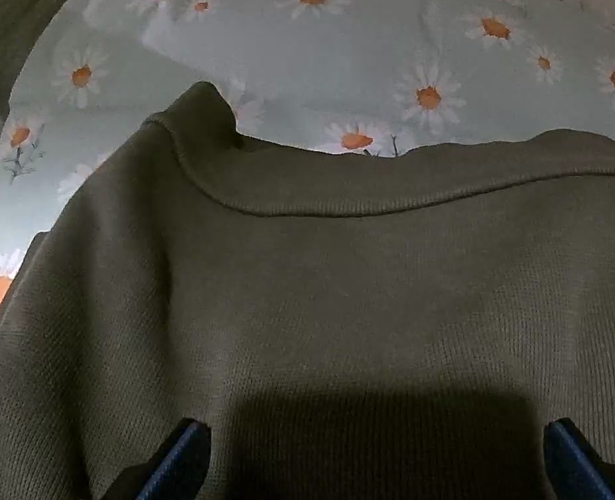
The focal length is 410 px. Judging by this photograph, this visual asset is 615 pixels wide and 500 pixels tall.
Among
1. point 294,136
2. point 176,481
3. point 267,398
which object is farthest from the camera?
point 294,136

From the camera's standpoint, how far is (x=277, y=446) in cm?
10.3

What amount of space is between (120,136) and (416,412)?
253 mm

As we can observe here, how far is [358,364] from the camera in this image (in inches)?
4.52

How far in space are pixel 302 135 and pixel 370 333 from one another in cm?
17.2

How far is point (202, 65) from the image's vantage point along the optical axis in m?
0.286

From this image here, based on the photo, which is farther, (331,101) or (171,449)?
(331,101)

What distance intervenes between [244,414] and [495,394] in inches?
2.94

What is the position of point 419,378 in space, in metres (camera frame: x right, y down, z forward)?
(0.032, 0.037, 0.108)

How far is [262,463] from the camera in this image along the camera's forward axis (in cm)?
10.0

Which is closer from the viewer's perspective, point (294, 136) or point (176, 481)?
point (176, 481)

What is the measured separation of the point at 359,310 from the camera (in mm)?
128

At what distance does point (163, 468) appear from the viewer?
7.9 cm

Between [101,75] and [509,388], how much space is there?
0.349 m

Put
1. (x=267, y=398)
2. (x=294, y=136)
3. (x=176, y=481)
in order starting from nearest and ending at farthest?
(x=176, y=481) → (x=267, y=398) → (x=294, y=136)

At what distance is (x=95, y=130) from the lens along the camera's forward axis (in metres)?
0.255

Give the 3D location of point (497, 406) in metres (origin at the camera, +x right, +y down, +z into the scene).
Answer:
(0.054, 0.044, 0.099)

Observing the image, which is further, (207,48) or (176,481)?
(207,48)

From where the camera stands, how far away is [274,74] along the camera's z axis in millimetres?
285

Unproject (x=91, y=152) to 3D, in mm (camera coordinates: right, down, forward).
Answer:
(-150, -71, 244)

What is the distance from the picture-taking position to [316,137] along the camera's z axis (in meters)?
0.258

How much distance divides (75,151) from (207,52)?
126 mm

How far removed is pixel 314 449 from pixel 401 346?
40 mm
